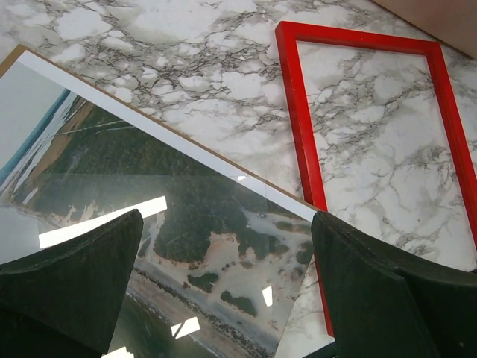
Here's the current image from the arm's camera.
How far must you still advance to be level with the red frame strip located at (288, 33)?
about 354 mm
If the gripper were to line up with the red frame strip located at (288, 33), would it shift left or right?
right
